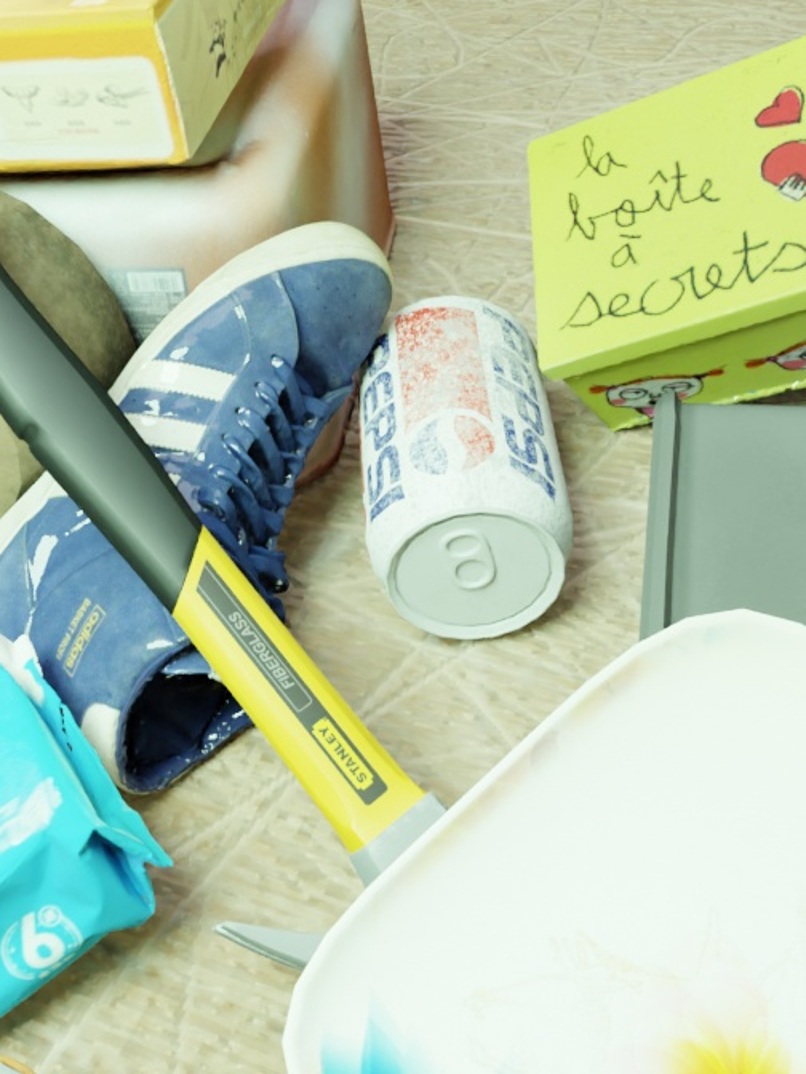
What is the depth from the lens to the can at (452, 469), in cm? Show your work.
Edges: (454, 295), (476, 641)
True size across the view: about 13.9 cm
Size in pixels = sqrt((476 - 454)^2 + (641 - 295)^2) = 347 px
Focal length: about 1470 px
Distance = focal length * true size / size in pixels = 1470 * 13.9 / 347 = 58.9 cm
